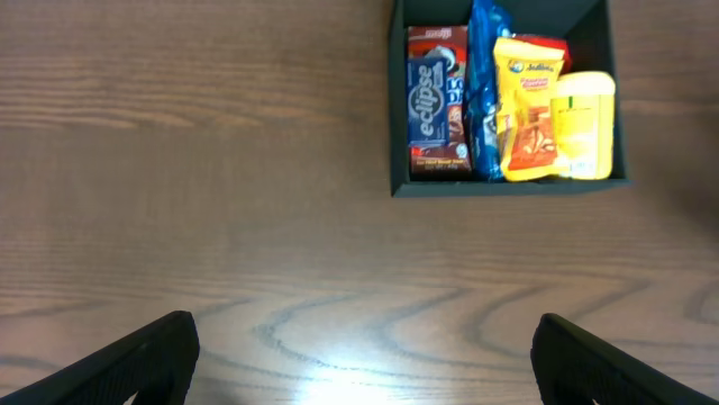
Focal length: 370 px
(1) How far is the packet near (528, 62) from my fingertips (centimeters)? A rough figure will do. Digits only.
Solution: 30
